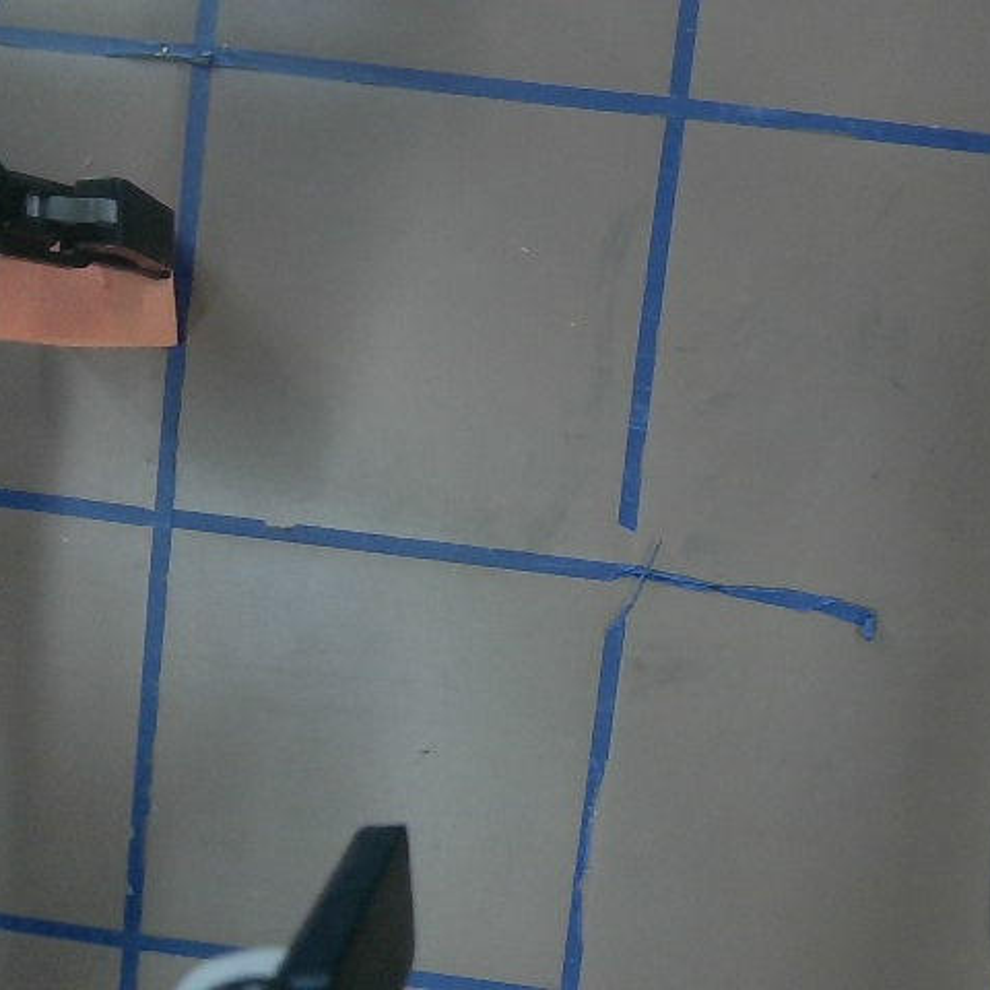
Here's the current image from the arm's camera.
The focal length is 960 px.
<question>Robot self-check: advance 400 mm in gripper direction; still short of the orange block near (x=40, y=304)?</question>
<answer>no</answer>
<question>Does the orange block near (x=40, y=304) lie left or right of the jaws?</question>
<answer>I'd say left.</answer>
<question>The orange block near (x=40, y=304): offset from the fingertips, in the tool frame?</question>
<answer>Move the gripper 295 mm to the left, 119 mm up and 308 mm forward.</answer>
